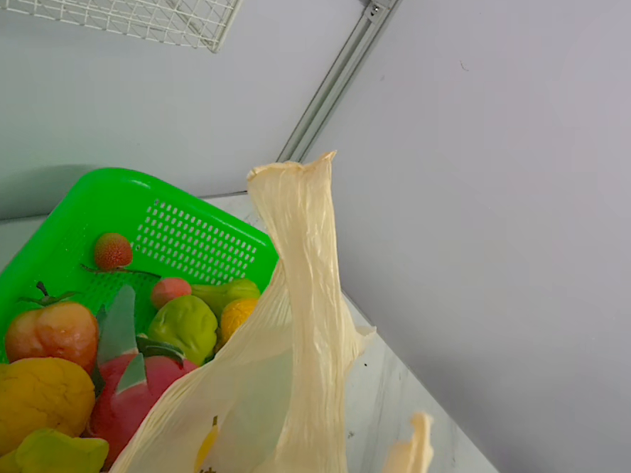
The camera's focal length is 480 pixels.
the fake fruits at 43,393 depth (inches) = 14
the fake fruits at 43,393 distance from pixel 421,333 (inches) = 24
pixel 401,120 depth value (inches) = 31
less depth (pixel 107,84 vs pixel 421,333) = pixel 107,84
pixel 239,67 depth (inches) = 27
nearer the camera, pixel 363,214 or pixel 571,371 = pixel 571,371
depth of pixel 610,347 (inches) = 25
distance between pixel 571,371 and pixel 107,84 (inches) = 28
